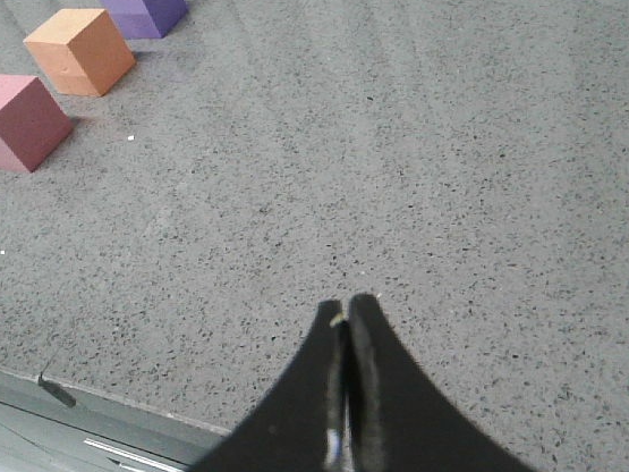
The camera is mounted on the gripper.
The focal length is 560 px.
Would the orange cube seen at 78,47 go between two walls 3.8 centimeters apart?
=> No.
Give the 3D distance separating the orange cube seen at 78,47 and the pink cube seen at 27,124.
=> 9.0 centimeters.
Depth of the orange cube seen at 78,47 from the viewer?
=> 51.8 centimeters.
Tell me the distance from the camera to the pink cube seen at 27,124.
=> 47.6 centimeters.
